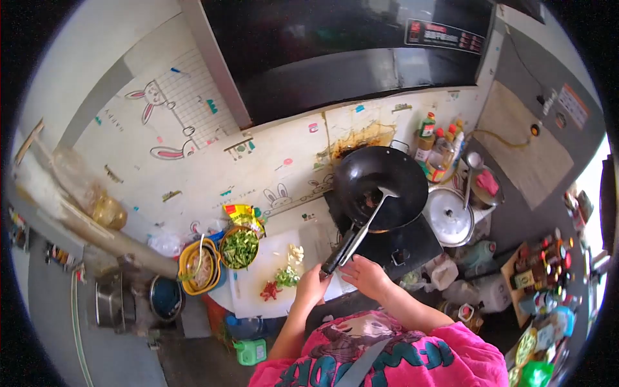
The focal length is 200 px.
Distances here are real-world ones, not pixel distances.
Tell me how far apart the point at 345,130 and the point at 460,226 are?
2.111 ft

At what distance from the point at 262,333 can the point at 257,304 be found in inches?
17.73

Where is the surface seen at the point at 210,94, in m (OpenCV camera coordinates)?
(-0.247, -0.267, 0.380)

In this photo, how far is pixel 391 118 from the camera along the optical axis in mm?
640

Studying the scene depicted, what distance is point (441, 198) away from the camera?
0.758 metres

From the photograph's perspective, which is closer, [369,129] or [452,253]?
[369,129]

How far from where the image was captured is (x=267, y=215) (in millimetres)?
877

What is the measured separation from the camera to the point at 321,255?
75.7cm

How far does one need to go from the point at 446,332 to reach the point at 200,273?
87.0cm

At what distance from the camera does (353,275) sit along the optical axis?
464 mm

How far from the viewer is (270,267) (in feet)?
2.477

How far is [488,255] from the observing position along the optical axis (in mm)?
871

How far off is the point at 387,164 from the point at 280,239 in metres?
0.522

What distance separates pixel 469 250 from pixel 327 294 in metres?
1.038

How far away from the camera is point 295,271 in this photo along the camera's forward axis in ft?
2.399

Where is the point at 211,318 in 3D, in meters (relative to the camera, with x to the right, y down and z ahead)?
(-0.740, 0.840, 1.148)

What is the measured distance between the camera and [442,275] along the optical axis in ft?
3.539

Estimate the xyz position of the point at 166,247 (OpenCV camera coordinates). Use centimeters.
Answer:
(-62.7, 18.4, 67.3)

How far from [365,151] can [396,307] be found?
538mm
